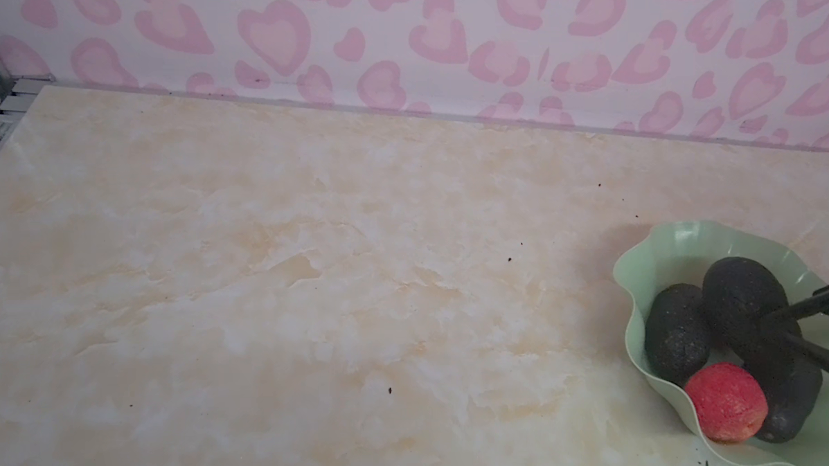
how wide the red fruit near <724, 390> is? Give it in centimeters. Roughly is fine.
5

